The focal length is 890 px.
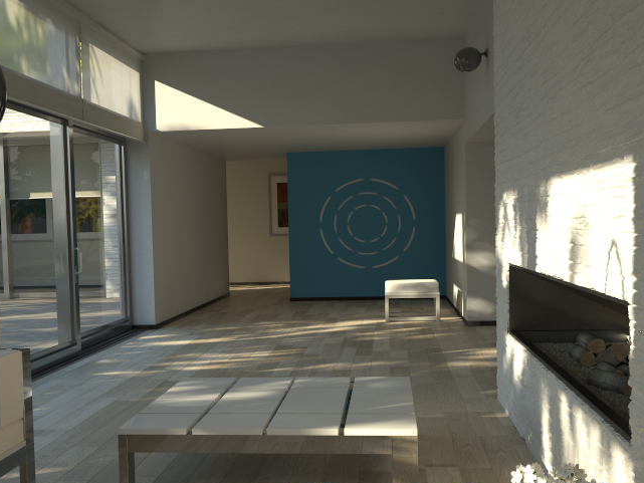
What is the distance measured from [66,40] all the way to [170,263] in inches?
146

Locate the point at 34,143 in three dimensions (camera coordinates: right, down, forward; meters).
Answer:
(-2.32, -0.79, 7.12)

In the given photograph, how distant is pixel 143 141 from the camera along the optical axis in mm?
9735

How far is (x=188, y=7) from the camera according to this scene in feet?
25.7

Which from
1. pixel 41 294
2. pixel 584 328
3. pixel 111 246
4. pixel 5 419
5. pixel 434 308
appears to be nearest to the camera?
pixel 5 419

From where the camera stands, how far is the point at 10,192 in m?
6.62

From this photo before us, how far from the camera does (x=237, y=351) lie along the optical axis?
7.95m

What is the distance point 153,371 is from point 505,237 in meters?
3.16

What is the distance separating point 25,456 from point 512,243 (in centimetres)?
273

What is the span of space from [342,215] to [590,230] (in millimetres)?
10085

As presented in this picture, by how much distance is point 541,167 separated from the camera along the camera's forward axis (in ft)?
12.9

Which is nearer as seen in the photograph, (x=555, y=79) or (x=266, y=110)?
(x=555, y=79)

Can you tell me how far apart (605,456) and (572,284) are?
750 mm

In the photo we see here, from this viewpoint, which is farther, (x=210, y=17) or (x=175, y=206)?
(x=175, y=206)

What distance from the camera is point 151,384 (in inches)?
251

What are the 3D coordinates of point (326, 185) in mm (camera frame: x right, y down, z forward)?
(53, -821, 13122)

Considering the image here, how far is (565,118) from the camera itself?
134 inches

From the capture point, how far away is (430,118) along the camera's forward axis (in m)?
9.59

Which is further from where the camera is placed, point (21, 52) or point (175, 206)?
point (175, 206)

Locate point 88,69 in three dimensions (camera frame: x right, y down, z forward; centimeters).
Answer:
(-211, -155, 803)

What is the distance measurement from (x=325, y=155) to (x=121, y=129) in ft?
15.2

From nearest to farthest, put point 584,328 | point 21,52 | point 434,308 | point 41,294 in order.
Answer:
point 584,328 → point 21,52 → point 41,294 → point 434,308

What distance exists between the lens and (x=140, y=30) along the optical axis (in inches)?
341
